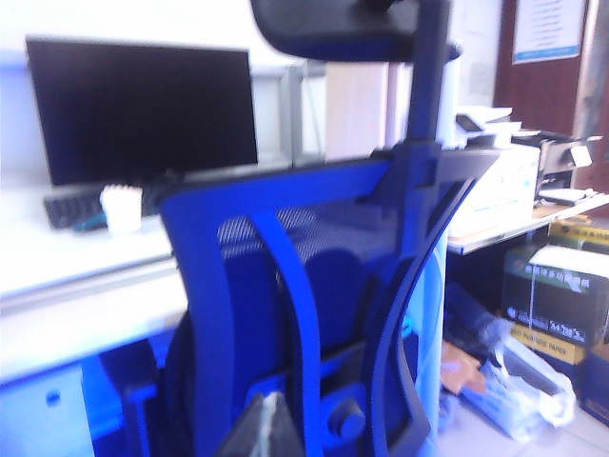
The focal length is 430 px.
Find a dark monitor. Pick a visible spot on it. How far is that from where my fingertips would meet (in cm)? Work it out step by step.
Where the fingertips would meet: at (270, 402), depth ≈ 9.5 cm
Dark monitor: at (143, 109), depth ≈ 103.4 cm
Ahead = object depth − fingertip depth = 103.4 − 9.5 = 93.9 cm
Right of the fingertips ≈ -39.4 cm
Down from the fingertips ≈ -32.5 cm
Total distance = √(ahead² + right² + down²) = √(93.9² + (-39.4)² + (-32.5)²) = 106.9 cm
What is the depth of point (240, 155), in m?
1.195
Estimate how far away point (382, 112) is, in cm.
94.3
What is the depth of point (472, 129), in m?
1.005
